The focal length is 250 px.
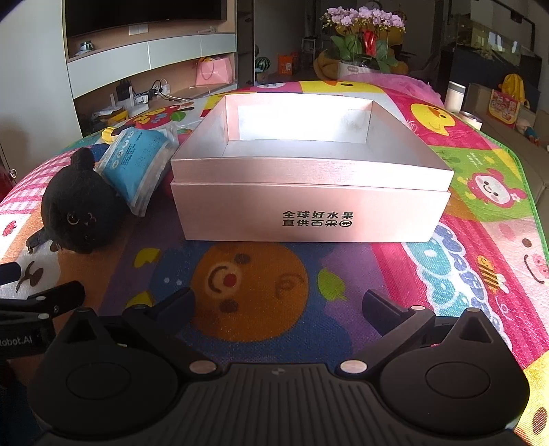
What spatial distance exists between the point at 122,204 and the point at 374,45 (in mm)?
1259

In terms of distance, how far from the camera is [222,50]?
1.78 metres

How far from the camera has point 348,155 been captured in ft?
0.95

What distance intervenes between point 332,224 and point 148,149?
0.527 ft

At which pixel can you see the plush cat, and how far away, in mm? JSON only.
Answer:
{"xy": [76, 216], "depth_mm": 140}

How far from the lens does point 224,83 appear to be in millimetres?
1985

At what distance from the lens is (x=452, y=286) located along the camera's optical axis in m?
0.16

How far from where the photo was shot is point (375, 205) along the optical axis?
160 mm

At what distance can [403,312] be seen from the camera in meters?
0.09

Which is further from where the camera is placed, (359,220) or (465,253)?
(465,253)

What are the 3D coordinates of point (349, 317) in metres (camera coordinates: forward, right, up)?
(0.143, 0.043, -0.052)

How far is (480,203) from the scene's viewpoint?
286mm

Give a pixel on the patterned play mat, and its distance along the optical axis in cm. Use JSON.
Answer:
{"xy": [260, 285], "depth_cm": 16.1}

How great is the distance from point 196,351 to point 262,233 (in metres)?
0.12

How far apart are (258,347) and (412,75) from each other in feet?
13.73

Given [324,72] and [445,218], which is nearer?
[445,218]

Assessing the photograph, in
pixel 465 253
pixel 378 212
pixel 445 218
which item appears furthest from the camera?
pixel 445 218

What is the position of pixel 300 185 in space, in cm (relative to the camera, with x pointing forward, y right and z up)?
(15.1, 1.3, 2.7)

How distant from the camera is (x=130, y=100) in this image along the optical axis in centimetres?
137.0
